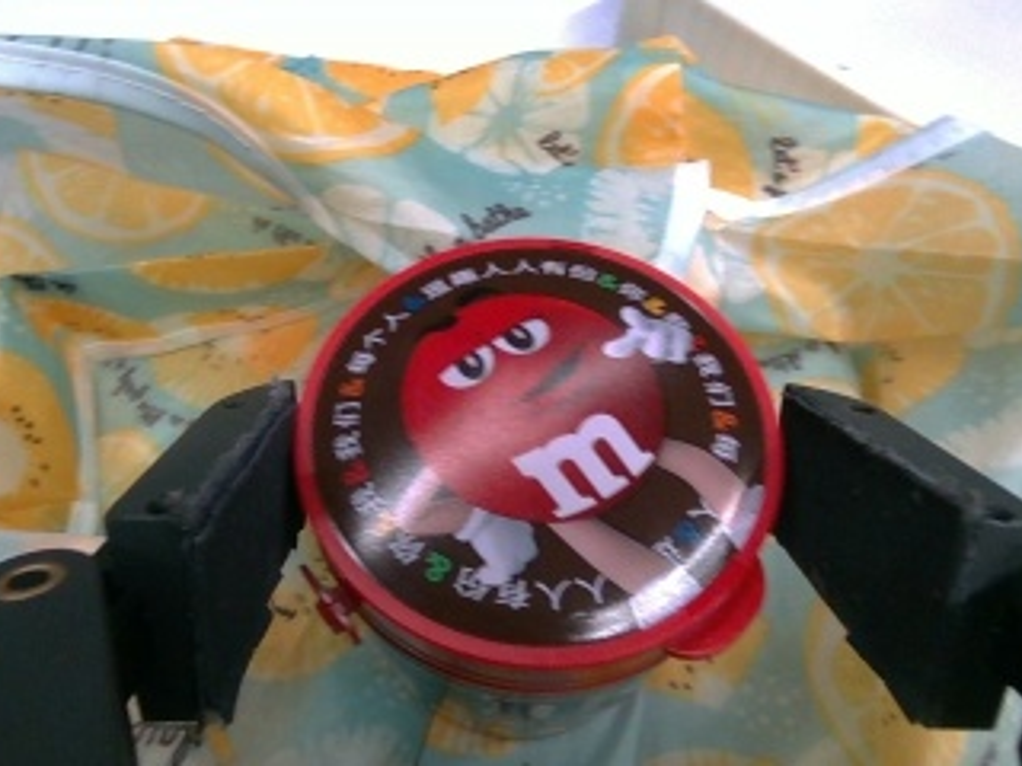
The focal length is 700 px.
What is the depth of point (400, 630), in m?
0.07
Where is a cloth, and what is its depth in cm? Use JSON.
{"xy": [106, 215], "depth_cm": 17.7}
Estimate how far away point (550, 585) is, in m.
0.08
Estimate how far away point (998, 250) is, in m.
0.13
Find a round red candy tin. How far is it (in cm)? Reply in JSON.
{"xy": [538, 454], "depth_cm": 7.5}
